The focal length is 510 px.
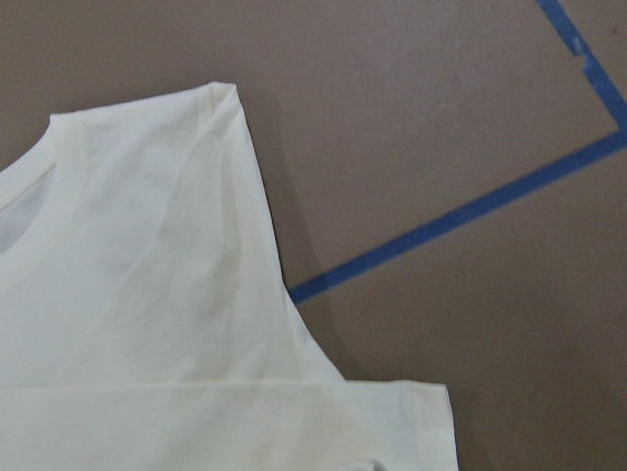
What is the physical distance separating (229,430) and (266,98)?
0.21 m

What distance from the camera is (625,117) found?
0.28 m

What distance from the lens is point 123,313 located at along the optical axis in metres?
0.34

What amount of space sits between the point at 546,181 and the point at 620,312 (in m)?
0.08

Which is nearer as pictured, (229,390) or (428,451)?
(428,451)

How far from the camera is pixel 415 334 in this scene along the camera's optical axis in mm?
286

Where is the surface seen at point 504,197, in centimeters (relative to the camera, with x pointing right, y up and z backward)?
(10.8, 2.2, -28.7)

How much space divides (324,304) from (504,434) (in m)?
0.12

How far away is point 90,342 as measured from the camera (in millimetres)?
339

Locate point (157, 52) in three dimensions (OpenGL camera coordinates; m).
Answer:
(-0.115, 0.135, -0.380)

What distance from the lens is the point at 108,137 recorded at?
1.214ft

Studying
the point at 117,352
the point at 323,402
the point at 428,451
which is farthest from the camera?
the point at 117,352

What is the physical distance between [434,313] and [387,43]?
174mm

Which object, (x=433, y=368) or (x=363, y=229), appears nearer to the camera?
(x=433, y=368)

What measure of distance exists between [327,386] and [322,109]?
172 millimetres

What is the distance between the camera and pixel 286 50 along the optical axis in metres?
0.35

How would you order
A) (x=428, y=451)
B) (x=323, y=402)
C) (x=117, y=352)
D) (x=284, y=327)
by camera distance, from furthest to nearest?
(x=117, y=352) → (x=284, y=327) → (x=323, y=402) → (x=428, y=451)

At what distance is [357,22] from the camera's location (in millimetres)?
338

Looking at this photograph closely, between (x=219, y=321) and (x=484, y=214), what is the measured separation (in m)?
0.17

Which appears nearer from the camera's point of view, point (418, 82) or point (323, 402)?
point (323, 402)

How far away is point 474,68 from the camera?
308 millimetres

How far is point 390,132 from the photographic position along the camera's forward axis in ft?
1.03

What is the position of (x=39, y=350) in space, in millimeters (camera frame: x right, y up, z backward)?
(-184, -77, -351)
